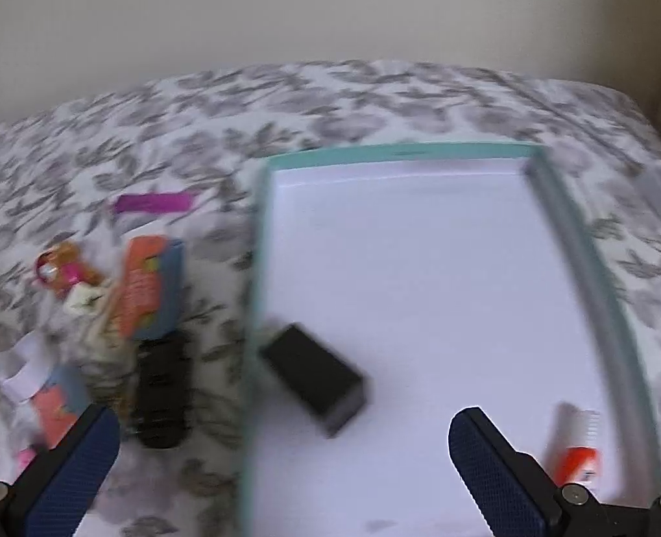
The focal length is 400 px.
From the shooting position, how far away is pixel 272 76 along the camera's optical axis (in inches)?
17.81

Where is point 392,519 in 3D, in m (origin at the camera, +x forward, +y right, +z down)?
(0.174, 0.035, 0.127)

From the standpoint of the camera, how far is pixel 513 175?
0.315 meters

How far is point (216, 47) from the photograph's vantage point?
46.7 cm

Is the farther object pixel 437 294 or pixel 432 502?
pixel 437 294

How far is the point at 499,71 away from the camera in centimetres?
43.7

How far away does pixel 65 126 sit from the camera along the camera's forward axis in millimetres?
470

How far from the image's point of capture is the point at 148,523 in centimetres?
17.6

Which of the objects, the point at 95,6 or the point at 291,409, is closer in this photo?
the point at 291,409

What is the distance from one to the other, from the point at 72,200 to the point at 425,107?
0.382 m

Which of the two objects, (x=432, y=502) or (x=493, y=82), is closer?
(x=432, y=502)

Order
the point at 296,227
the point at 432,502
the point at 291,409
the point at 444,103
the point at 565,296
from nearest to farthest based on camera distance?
1. the point at 432,502
2. the point at 291,409
3. the point at 565,296
4. the point at 296,227
5. the point at 444,103

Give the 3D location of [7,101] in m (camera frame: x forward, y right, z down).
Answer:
(0.519, -0.591, -0.333)

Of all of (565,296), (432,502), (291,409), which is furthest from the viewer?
(565,296)

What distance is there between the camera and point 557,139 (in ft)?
1.144

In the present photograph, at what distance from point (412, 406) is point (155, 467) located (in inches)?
6.03

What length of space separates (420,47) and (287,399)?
0.445m

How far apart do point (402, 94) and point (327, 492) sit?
0.385m

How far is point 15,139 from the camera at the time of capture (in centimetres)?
48.6

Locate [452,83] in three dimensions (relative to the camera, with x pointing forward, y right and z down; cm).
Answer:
(41.4, 14.6, -21.3)

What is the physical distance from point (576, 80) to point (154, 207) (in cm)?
56.2

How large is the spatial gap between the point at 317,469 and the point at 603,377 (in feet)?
0.614

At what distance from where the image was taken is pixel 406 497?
0.590ft
